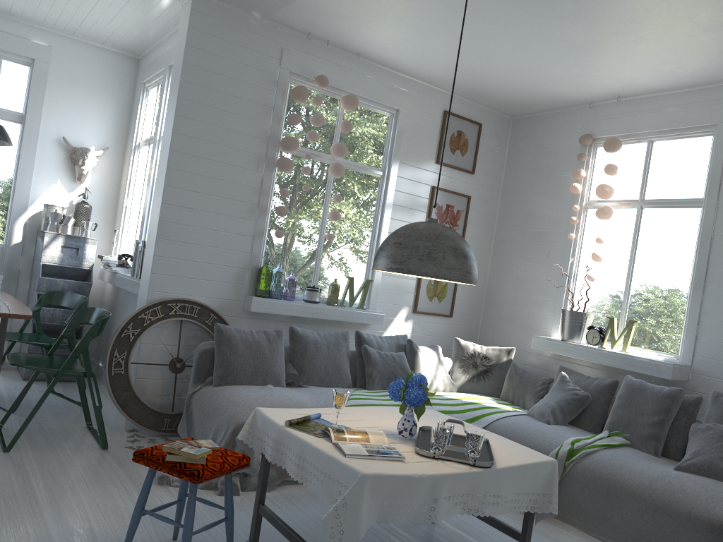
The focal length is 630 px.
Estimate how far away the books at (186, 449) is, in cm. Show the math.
Edge pixels: (164, 444), (208, 454)
Physical size ≈ 21.2 cm
Size in pixels = √((208 - 164)² + (454 - 444)²) = 45 px
Depth = focal length · physical size / size in pixels = 630 · 21.2 / 45 = 296.8 cm
